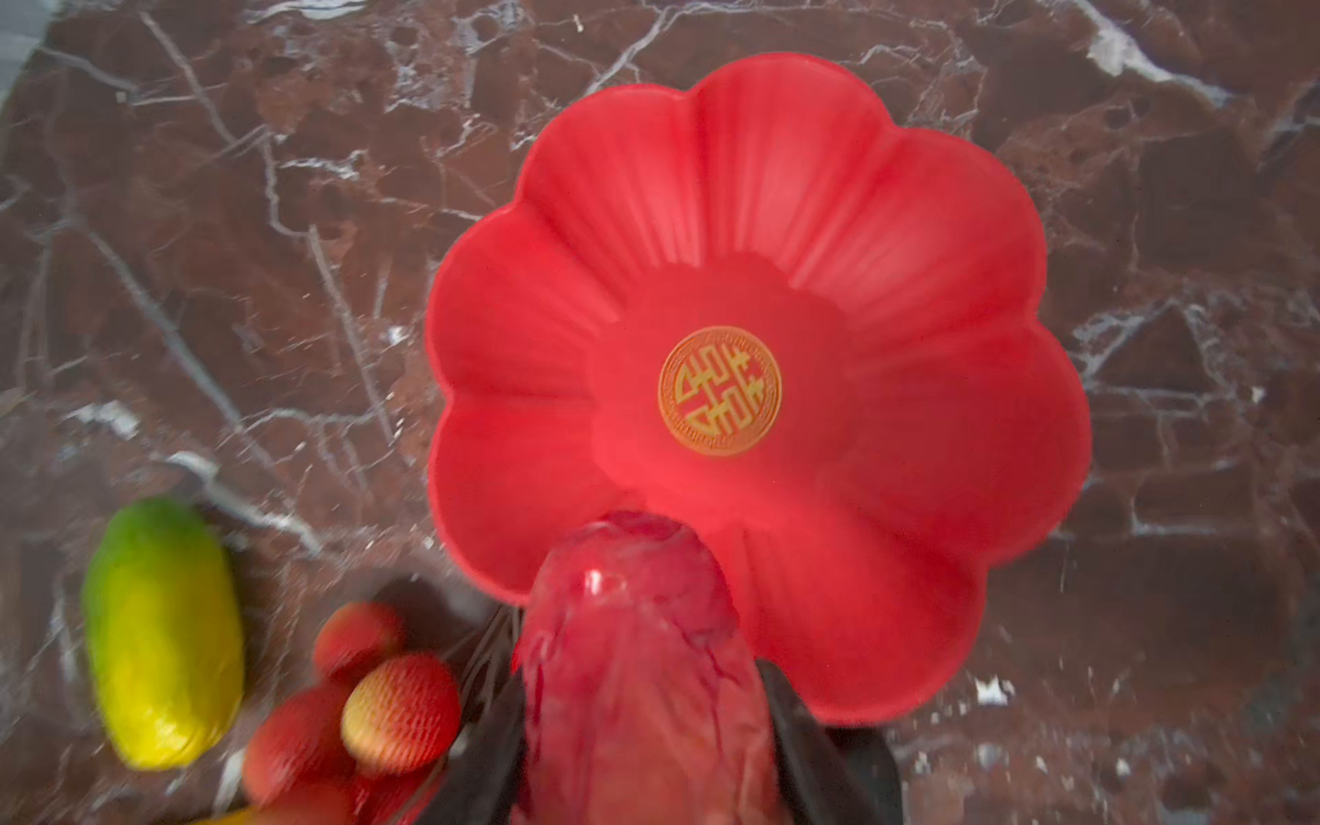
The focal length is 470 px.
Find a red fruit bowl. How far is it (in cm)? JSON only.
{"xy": [740, 339], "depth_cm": 23.2}
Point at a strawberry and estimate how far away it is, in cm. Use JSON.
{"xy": [401, 711], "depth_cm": 16.8}
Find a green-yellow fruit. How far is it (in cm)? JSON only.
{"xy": [158, 588], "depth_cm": 21.9}
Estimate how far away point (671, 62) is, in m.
0.27
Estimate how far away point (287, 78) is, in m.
0.30
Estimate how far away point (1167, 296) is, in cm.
21.1
